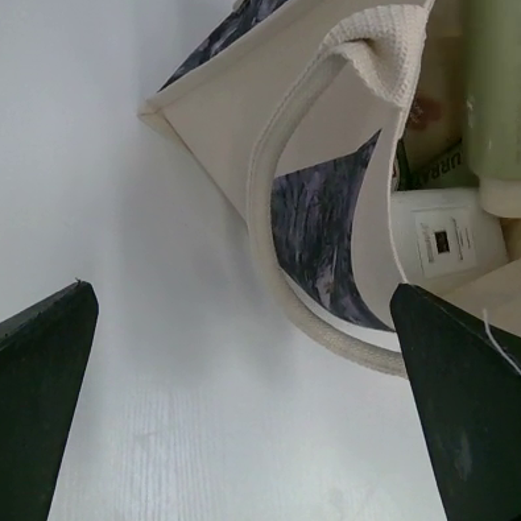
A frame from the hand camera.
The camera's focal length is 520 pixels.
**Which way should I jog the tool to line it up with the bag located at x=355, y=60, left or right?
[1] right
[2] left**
1

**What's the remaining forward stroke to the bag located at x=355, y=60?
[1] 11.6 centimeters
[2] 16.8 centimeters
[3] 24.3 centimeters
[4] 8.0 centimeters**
4

